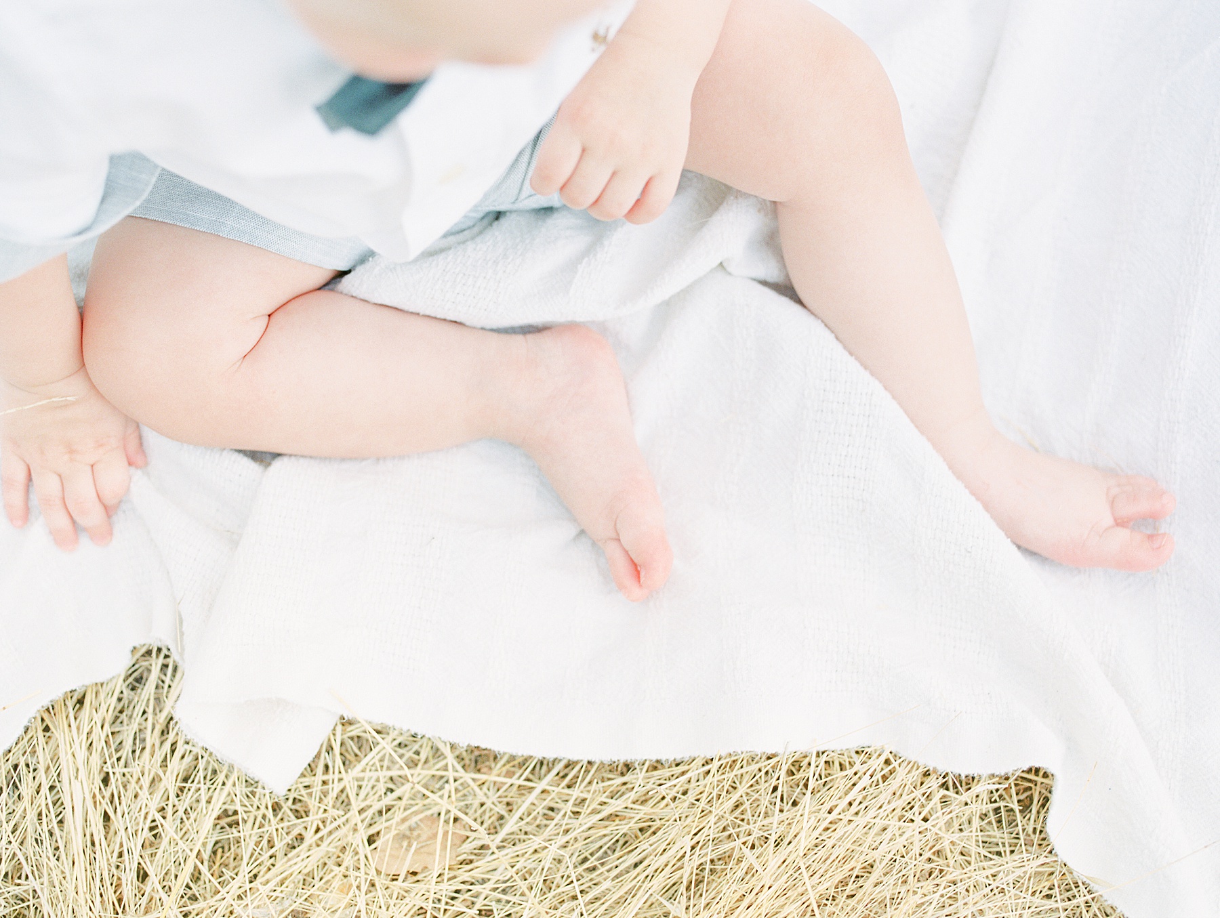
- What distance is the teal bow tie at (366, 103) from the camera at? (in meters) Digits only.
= 0.624
